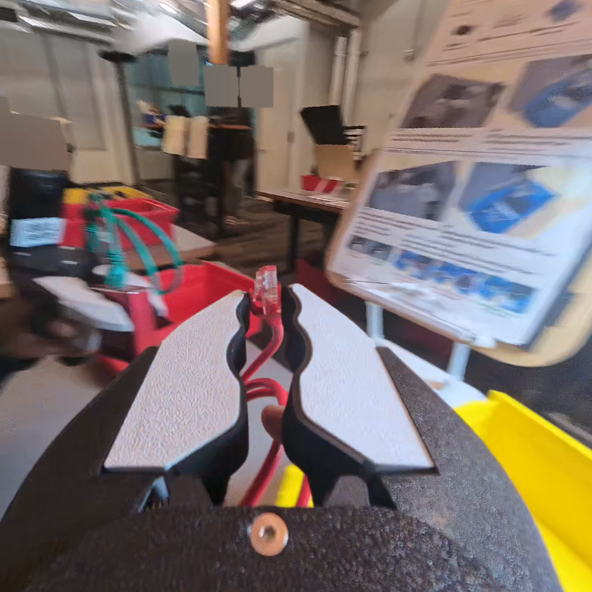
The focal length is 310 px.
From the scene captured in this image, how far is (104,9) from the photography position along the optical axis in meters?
4.696

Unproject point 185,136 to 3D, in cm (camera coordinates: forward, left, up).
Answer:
(290.2, 103.2, 146.0)

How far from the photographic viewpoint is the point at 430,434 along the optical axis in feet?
0.232

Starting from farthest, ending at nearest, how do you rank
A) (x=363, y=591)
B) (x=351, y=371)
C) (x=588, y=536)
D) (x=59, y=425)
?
(x=59, y=425) → (x=588, y=536) → (x=351, y=371) → (x=363, y=591)

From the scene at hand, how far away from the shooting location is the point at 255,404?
469mm

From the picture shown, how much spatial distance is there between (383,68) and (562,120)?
5258mm

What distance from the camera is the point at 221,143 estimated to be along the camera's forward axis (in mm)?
3497

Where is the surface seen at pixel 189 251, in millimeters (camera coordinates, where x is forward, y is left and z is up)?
(947, 331, 133)

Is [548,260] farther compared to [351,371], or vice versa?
[548,260]

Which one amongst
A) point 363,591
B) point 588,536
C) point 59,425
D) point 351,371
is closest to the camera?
point 363,591

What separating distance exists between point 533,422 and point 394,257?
253 mm

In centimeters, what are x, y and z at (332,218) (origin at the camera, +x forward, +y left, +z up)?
(212.9, -22.2, 50.1)

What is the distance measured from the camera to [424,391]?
82mm

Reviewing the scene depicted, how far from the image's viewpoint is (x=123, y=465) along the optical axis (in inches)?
2.30

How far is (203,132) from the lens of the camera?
2.691 m

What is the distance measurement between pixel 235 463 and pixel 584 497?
0.415 meters

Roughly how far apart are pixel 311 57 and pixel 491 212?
5583 mm

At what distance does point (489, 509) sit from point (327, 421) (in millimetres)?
32

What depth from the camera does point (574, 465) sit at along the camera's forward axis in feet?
1.072

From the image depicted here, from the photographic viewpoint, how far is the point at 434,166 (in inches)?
18.06

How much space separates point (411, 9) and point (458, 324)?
17.665 ft

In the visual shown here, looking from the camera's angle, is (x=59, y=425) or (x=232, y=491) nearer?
(x=232, y=491)

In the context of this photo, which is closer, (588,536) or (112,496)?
(112,496)
